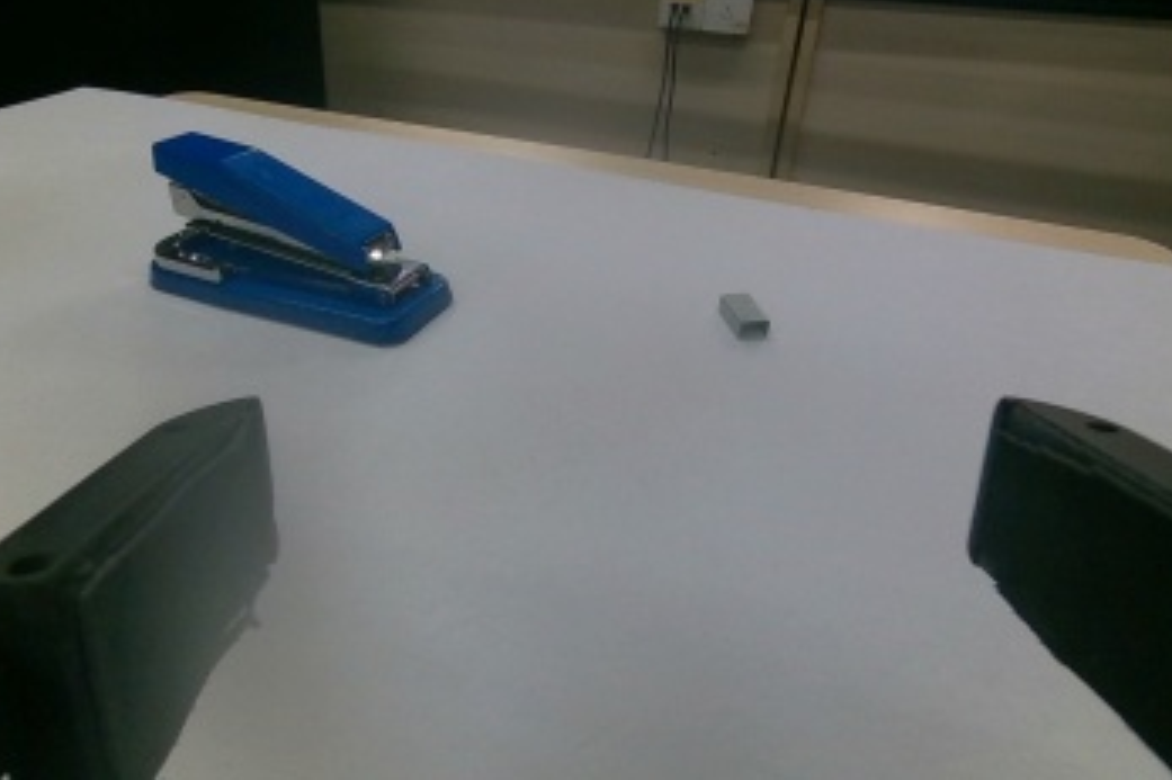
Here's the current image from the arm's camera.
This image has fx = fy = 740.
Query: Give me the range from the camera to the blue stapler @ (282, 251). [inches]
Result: ~12.0 in
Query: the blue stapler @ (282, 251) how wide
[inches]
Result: ~2.3 in
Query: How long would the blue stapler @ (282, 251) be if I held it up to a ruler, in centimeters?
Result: ~12.6 cm
